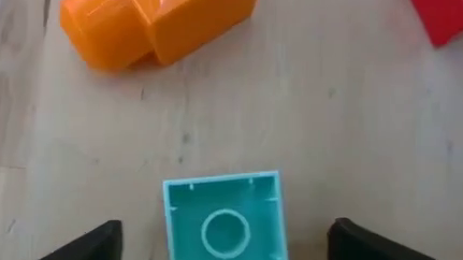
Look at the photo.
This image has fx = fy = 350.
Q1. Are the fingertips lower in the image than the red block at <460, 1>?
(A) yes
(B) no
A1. (A)

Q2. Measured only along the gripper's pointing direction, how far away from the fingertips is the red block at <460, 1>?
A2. 2.1 centimetres

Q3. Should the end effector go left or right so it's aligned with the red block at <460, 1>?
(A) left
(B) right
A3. (B)

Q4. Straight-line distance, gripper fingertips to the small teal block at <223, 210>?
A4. 1.7 centimetres

